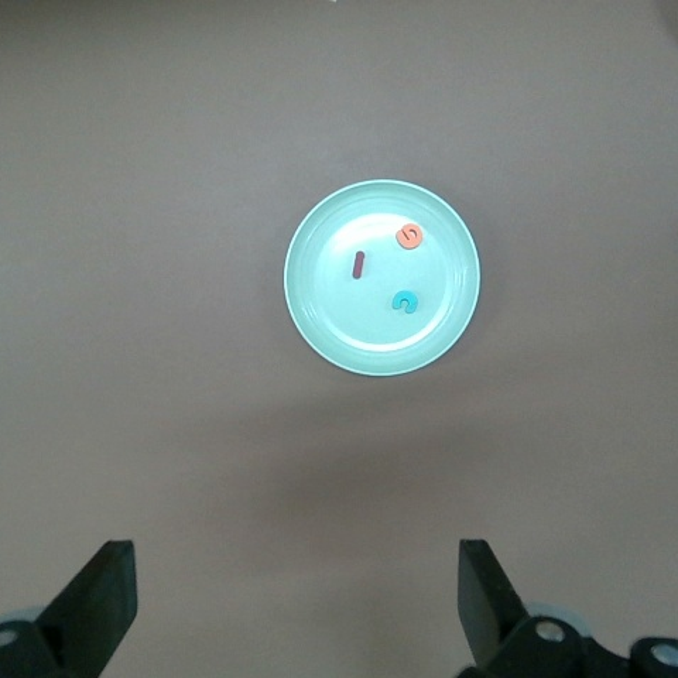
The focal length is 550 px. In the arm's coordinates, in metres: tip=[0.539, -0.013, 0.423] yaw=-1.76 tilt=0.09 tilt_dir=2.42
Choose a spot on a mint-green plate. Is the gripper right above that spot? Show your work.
Mint-green plate: pixel (349, 317)
Spot straight below the gripper: (341, 338)
Offset right in the picture ≈ 0.009 m
Offset up in the picture ≈ 0.022 m
Picture right, in the arm's axes = (cos(yaw), sin(yaw)) = (cos(-1.76), sin(-1.76)) = (-0.188, -0.982)
Picture up, in the arm's axes = (-sin(yaw), cos(yaw)) = (0.982, -0.188)
Move = offset right × picture right + offset up × picture up = 0.009 × (-0.188, -0.982) + 0.022 × (0.982, -0.188) = (0.020, -0.013) m
New position = tip + move = (0.539, -0.013) + (0.020, -0.013) = (0.559, -0.026) m
Length of the move = √(0.020² + (-0.013)²) = 0.024 m
Lined up (within 0.02 m)? 0.024 ≥ 0.02, so no
